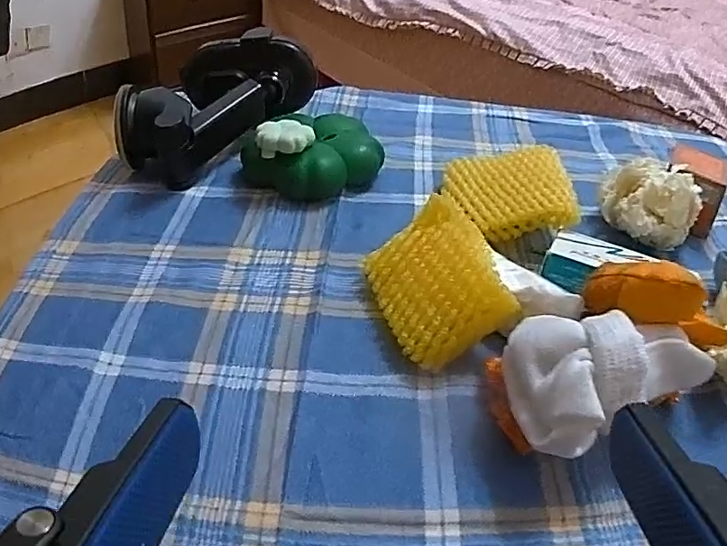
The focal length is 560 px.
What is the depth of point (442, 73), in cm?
118.7
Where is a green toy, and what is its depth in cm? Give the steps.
Position in the image: (346, 159)
Edges: (241, 156), (384, 159)
Size in the image = sqrt((384 - 241)^2 + (159 - 156)^2) = 143 px
Actual size: about 9.5 cm
Distance from the camera = focal length * actual size / size in the image = 560 * 9.5 / 143 = 37.2 cm
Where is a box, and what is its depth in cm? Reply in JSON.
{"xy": [712, 171], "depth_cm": 34.2}
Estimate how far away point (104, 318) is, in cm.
25.4
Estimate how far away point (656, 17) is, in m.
1.27
